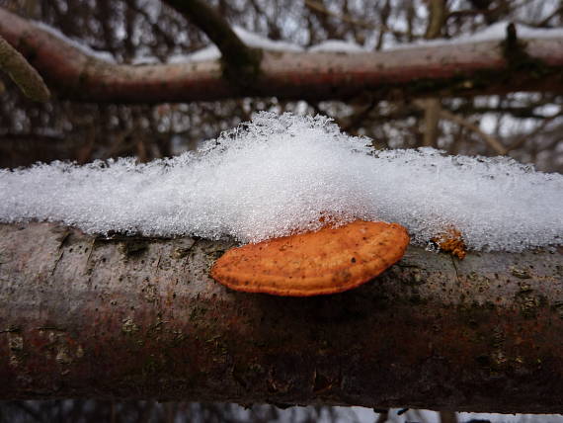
Give me the range from the camera to the fungus cap.
~13.2 cm
Give me the range from the camera to the spot at (260, 141).
~15.8 cm
Give me the range from the camera to the spot at (463, 241).
~14.7 cm
Give me the range from the camera to the spot at (309, 210).
~14.7 cm
